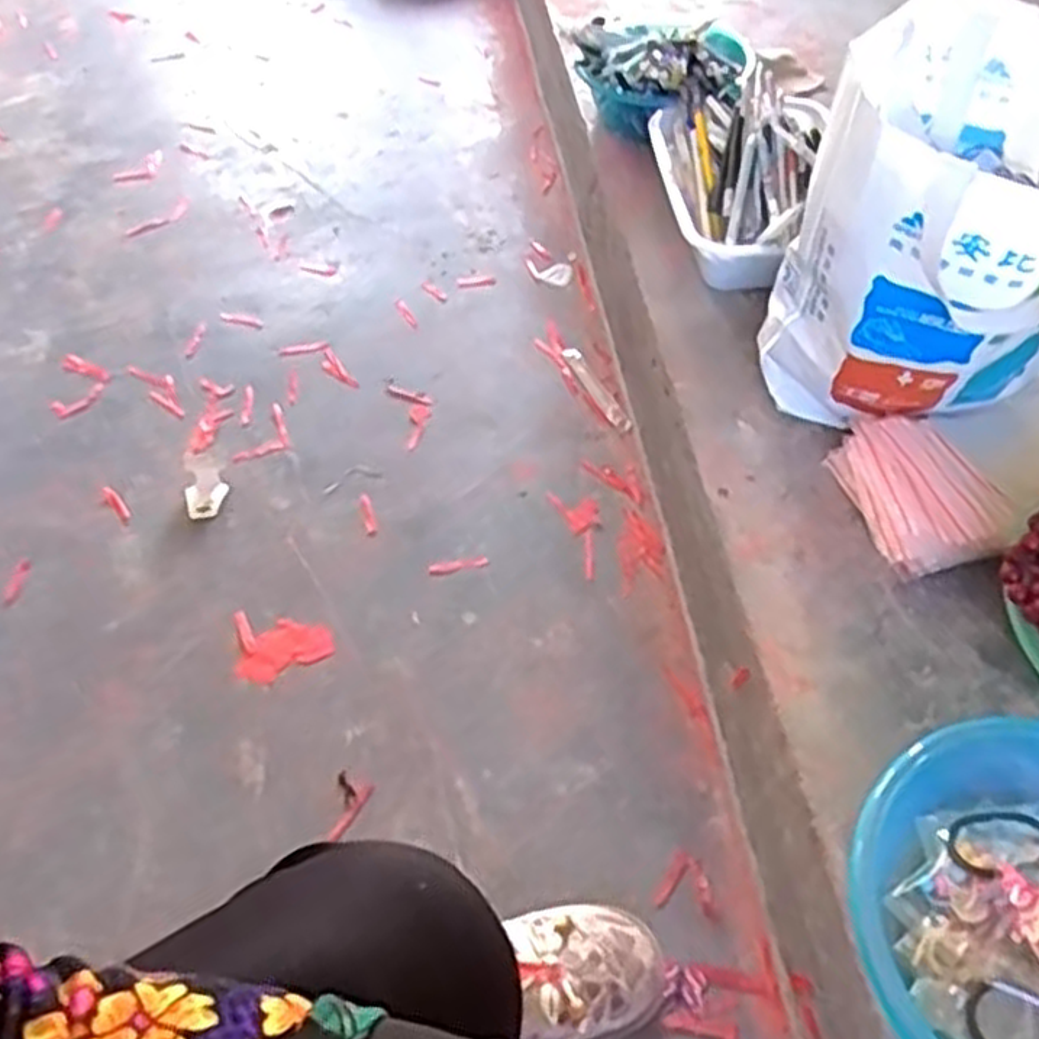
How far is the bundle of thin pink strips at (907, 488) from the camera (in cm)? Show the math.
Edge pixels: (856, 423), (989, 556)
Physical size ~ 14.9 cm
Apparent size = sqrt((989 - 856)**2 + (556 - 423)**2) = 188 px
Focal length ~ 970 px
Depth = focal length * physical size / apparent size = 970 * 14.9 / 188 = 76.9 cm
